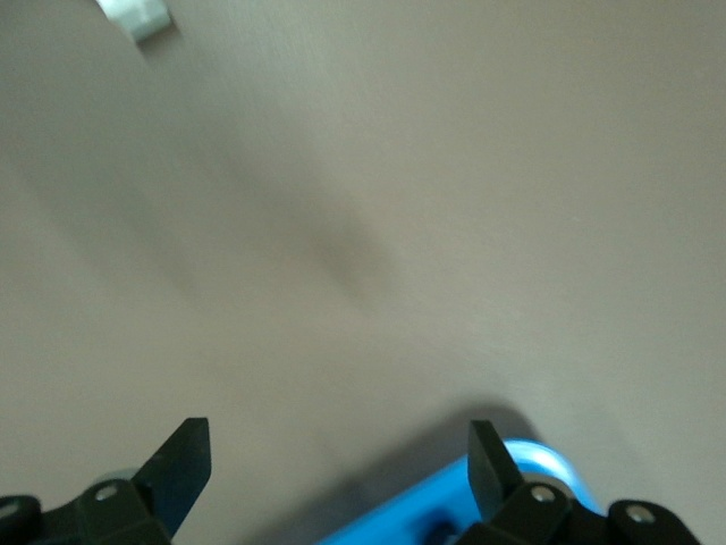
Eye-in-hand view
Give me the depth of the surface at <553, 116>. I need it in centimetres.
24.8 cm.
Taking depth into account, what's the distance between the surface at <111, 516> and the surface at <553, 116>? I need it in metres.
0.265 m.
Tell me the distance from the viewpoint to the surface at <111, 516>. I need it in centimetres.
9.5 cm.
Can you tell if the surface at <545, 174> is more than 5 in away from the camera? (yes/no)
Yes.
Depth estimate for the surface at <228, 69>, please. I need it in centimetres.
24.2 cm.
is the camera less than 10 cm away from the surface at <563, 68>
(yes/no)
No.
